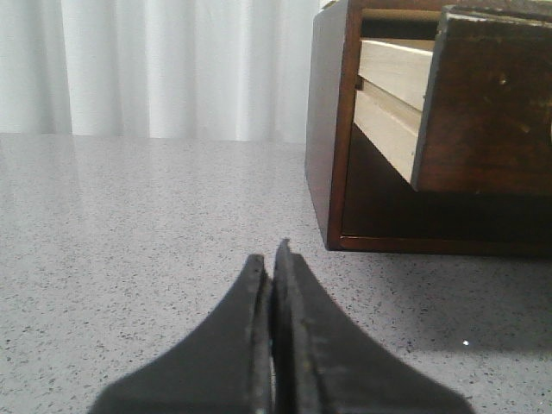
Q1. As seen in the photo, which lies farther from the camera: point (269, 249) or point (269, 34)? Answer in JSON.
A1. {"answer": "point (269, 34)"}

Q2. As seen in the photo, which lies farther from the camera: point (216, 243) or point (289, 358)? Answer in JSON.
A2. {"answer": "point (216, 243)"}

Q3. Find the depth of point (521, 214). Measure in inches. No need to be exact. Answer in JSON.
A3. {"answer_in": 14}

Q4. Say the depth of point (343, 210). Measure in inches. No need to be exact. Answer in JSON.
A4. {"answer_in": 14}

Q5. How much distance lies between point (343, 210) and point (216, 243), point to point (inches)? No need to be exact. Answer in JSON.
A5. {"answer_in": 5}

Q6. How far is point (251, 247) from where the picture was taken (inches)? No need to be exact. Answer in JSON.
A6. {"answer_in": 15}

